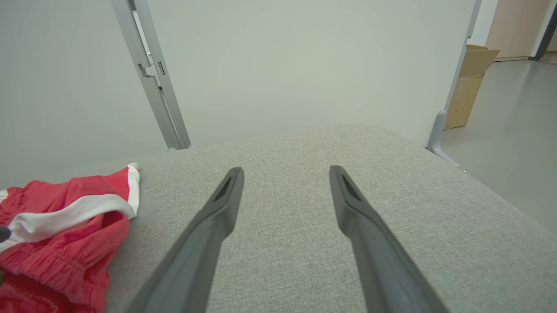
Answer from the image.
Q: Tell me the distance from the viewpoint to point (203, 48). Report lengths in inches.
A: 22.9 in
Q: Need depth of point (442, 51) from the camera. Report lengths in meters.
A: 0.695 m
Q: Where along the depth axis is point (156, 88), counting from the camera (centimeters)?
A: 61.5 cm
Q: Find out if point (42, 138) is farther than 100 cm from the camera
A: no
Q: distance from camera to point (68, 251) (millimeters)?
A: 134 mm
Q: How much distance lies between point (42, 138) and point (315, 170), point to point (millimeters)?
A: 832 mm
